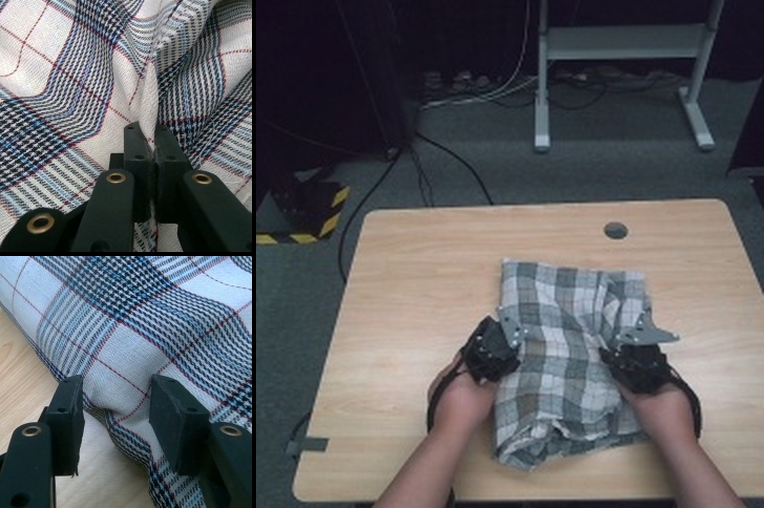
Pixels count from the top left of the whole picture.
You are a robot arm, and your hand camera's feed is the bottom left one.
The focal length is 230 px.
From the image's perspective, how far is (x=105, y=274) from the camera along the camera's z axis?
0.132 m

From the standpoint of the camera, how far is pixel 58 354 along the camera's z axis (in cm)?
12.8

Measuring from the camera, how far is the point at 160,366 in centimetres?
10.2

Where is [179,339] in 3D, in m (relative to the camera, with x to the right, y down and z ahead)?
(0.026, -0.021, 0.119)

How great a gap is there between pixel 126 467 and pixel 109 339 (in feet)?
0.229

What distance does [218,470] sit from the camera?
0.064m

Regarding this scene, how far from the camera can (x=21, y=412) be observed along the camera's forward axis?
0.150 meters

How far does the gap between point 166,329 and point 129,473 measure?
7.8 centimetres

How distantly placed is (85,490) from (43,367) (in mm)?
89

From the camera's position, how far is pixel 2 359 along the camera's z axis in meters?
0.172

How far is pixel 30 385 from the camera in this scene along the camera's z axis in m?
0.158

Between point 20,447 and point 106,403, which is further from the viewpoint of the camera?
point 106,403

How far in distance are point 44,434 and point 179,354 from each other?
0.240ft

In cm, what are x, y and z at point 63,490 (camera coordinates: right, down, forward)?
(-3.5, 6.1, 12.5)

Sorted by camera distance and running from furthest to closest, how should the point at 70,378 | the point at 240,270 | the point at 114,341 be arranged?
the point at 240,270 > the point at 114,341 > the point at 70,378

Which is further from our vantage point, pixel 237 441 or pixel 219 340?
pixel 219 340

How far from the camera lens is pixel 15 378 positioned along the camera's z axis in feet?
0.533
